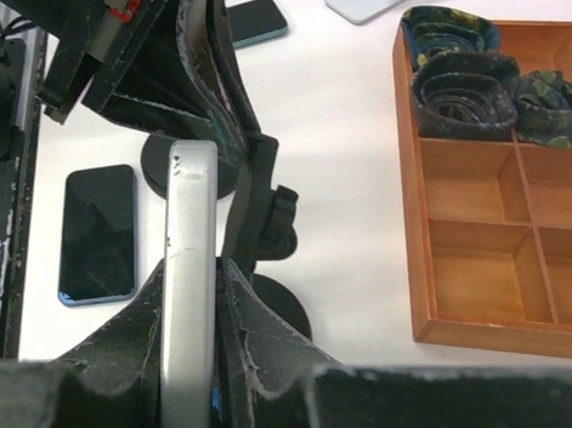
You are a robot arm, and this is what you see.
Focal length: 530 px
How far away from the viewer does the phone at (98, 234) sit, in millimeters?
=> 475
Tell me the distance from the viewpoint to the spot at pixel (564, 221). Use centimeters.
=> 50.9
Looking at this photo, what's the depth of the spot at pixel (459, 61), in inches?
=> 20.3
